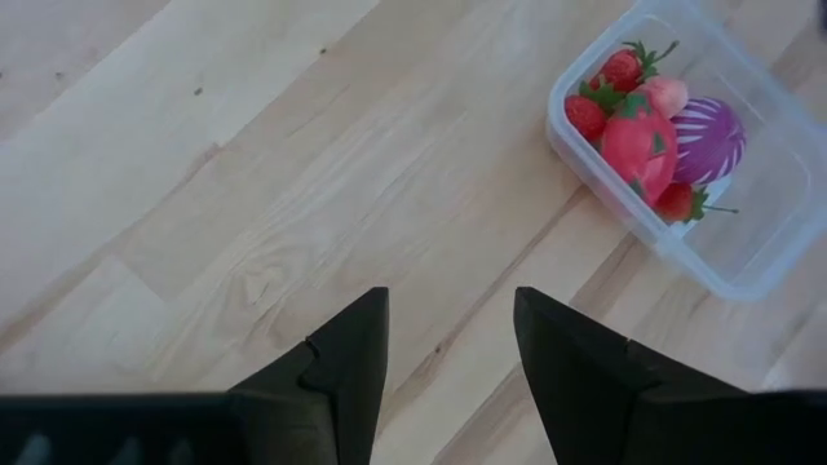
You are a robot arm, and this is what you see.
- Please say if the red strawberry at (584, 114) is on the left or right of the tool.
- Confirmed: right.
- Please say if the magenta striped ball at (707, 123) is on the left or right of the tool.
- Confirmed: right.
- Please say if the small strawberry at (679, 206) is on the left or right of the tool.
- Confirmed: right.
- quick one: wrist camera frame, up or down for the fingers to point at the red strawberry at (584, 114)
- Move up in the image.
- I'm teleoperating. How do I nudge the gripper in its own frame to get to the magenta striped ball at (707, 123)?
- The gripper should go 0.167 m to the right, 0.034 m up and 0.167 m forward.
